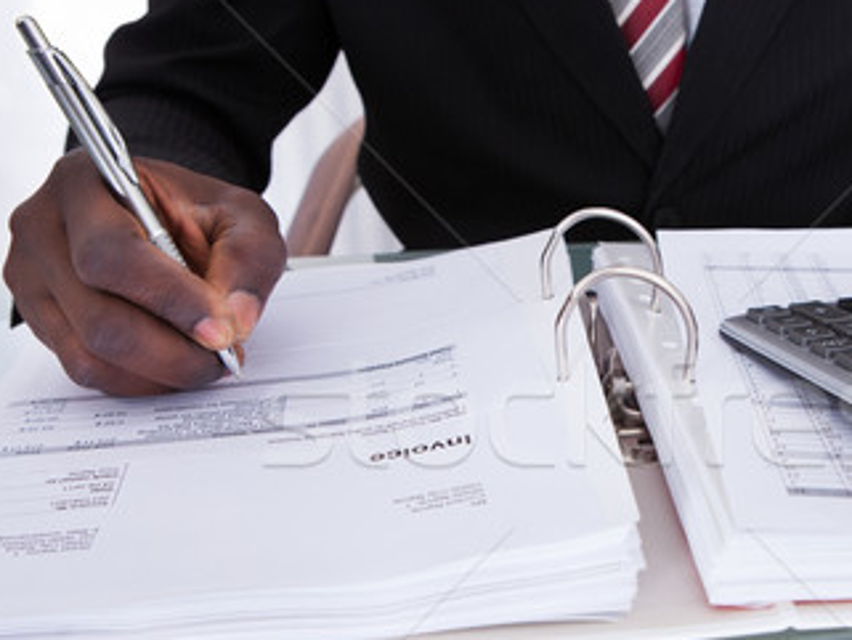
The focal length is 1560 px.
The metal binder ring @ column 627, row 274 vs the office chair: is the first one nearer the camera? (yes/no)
yes
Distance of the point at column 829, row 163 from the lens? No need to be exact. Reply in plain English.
Estimated at 93 centimeters.
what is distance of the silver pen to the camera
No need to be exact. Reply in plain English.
The silver pen sits about 54 centimeters away.
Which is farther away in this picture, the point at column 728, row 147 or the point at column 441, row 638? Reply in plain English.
The point at column 728, row 147 is more distant.
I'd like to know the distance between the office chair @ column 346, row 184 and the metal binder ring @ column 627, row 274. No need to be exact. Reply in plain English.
That's roughly 56 centimeters.
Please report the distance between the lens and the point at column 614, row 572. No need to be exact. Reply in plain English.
The depth is 42 centimeters.
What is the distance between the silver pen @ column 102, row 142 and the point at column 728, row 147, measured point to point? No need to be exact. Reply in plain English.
roughly 41 centimeters
